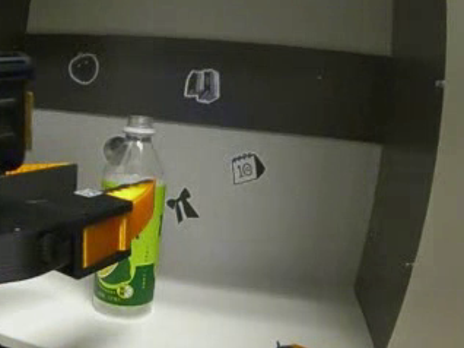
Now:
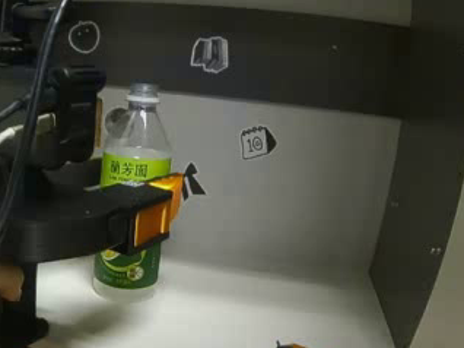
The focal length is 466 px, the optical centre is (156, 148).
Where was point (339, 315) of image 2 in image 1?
[326, 327]
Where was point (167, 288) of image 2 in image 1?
[162, 305]
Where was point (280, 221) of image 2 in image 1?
[269, 241]
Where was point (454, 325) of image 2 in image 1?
[424, 329]
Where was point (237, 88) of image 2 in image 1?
[227, 118]
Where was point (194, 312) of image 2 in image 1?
[189, 325]
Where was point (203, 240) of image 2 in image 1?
[195, 260]
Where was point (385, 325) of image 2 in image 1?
[368, 336]
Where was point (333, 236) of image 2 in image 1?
[319, 255]
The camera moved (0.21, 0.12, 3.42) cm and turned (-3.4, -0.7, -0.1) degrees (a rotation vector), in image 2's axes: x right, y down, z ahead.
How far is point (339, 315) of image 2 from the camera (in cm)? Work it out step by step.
Same point in image 1: (326, 327)
Lens distortion: too large to triangulate
Depth by eye ≈ 39.0 cm
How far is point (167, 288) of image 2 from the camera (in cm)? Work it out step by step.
Same point in image 1: (162, 305)
Lens distortion: too large to triangulate
Depth by eye ≈ 43.4 cm
